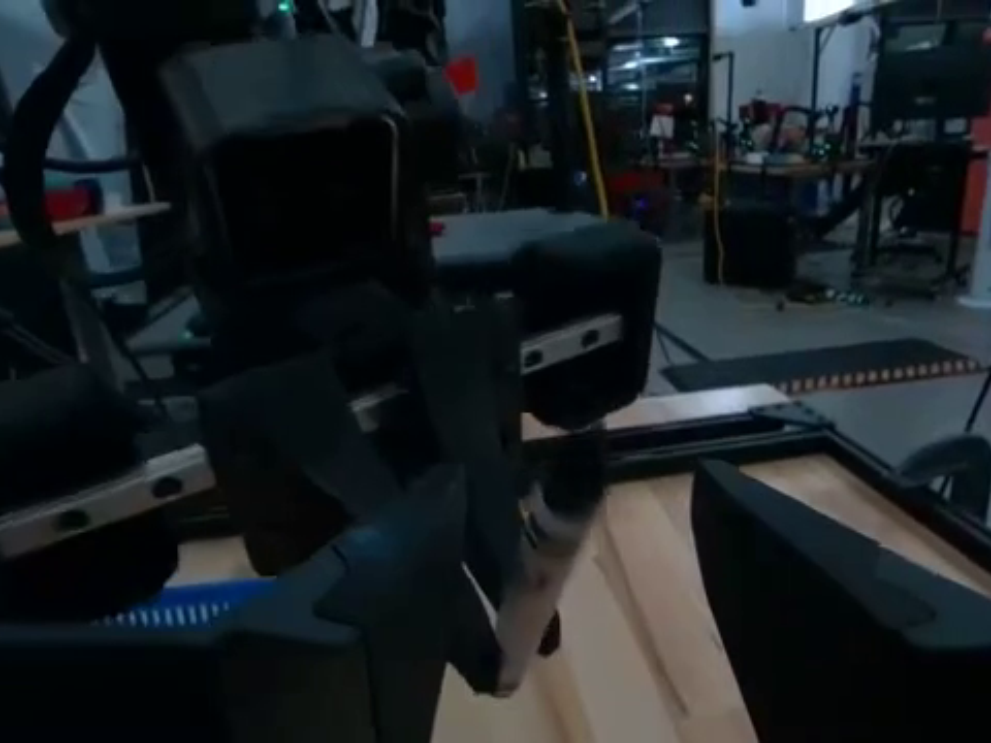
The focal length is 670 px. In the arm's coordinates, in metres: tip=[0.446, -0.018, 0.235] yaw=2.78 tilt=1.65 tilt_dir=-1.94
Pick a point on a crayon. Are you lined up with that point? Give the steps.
Crayon: pixel (546, 562)
Going straight down, the gripper lands: below the picture
Error right in the picture ≈ -0.006 m
Error up in the picture ≈ 0.018 m
Picture right, in the arm's axes = (cos(yaw), sin(yaw)) = (cos(2.78), sin(2.78)) = (-0.935, 0.354)
Picture up, in the arm's axes = (-sin(yaw), cos(yaw)) = (-0.354, -0.935)
Move = error right × picture right + error up × picture up = -0.006 × (-0.935, 0.354) + 0.018 × (-0.354, -0.935) = (-0.001, -0.019) m
New position = tip + move = (0.446, -0.018) + (-0.001, -0.019) = (0.445, -0.037) m
Length of the move = √((-0.001)² + (-0.019)²) = 0.019 m
Lined up (within 0.02 m)? 0.019 < 0.02, so yes
